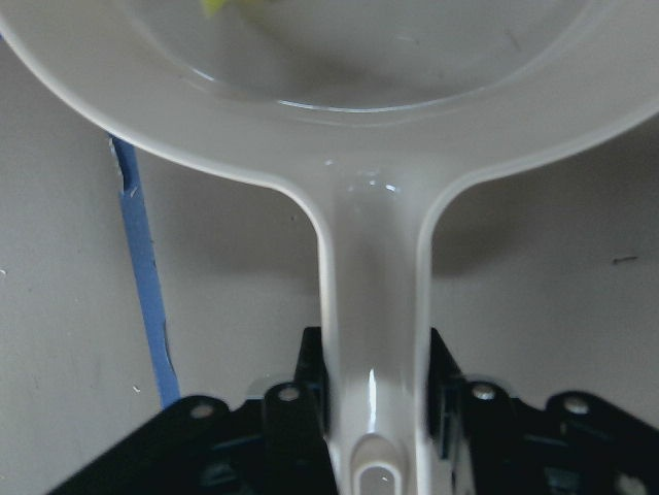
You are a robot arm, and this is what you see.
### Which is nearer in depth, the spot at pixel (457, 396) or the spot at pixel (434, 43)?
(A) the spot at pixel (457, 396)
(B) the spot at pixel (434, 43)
A

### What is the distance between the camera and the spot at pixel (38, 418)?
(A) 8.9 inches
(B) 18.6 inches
A

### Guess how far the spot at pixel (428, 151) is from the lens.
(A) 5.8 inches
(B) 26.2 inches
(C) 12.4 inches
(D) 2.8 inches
A

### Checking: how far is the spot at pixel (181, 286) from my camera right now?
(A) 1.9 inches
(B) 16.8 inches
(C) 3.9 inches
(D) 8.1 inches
D

